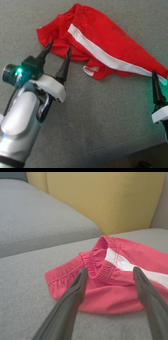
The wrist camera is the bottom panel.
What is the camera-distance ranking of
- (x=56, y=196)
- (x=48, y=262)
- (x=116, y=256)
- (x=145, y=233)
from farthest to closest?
(x=56, y=196) → (x=145, y=233) → (x=48, y=262) → (x=116, y=256)

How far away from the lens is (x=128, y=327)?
13.1 centimetres

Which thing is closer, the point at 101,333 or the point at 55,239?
the point at 101,333

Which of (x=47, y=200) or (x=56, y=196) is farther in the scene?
(x=56, y=196)

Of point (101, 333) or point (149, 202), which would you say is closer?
point (101, 333)

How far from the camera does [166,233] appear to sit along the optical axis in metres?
0.426

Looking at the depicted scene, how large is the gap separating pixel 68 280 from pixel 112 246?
3.10 inches

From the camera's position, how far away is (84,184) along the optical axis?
67.0 cm

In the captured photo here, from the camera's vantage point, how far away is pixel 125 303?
0.445ft

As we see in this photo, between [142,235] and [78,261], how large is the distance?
31.5cm

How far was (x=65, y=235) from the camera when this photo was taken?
48.4 centimetres

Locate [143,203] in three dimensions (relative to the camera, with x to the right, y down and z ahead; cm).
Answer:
(28.3, -25.8, 51.5)

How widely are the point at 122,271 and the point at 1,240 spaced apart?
16.19 inches

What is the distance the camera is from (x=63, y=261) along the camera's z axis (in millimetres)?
249

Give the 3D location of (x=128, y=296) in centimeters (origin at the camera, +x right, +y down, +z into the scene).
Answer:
(5.5, 5.1, 13.2)

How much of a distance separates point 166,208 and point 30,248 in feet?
2.268

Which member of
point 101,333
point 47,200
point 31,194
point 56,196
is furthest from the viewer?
point 56,196

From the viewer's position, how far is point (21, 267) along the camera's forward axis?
0.790 ft

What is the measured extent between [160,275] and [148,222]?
1.946 feet

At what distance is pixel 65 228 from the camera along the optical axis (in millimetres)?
496

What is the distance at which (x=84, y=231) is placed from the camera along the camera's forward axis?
20.48 inches

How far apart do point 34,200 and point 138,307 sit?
822mm

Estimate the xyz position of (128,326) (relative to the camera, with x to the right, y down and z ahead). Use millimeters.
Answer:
(54, 89, 132)
